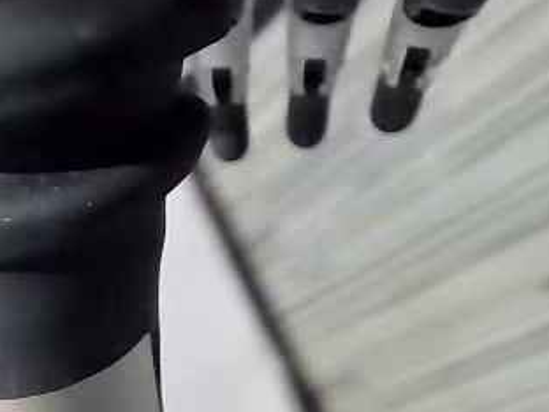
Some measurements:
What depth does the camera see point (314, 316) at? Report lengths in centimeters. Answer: 73.4cm
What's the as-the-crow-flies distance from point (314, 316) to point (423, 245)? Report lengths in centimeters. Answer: 18.4cm
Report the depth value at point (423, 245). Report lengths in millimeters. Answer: 644mm
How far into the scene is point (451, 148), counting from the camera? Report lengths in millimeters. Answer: 628mm
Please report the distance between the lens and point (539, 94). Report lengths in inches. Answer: 22.5in
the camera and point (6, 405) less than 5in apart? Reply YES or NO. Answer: YES
